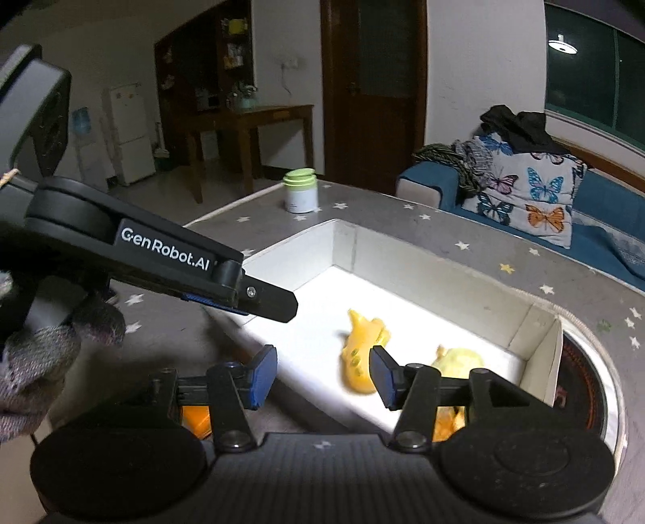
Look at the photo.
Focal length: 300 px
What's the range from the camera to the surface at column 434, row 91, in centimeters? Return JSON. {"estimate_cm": 158.0}
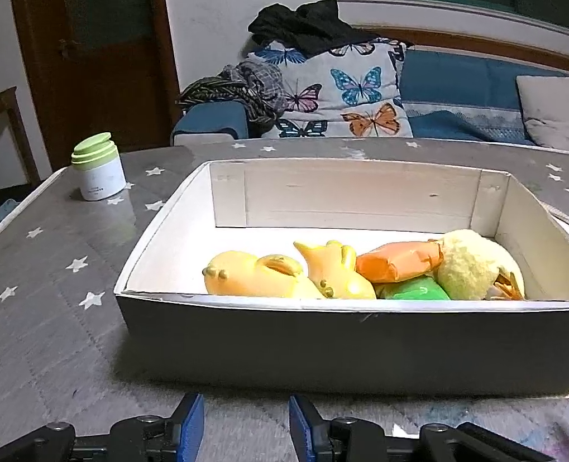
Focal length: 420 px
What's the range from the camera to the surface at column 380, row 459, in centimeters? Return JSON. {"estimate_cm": 7.8}
